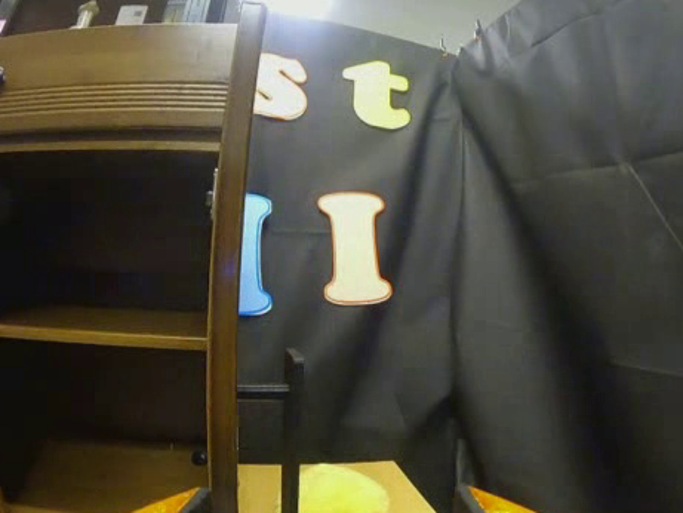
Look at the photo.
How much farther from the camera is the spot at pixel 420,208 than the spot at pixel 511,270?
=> Roughly 0.276 meters.
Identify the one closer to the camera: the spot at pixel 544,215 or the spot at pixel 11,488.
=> Looks like the spot at pixel 11,488.
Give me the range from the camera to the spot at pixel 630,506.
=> Estimated at 0.549 meters.
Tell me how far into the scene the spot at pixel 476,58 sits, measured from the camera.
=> 1.254 meters from the camera.
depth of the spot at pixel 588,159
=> Close to 0.754 meters.
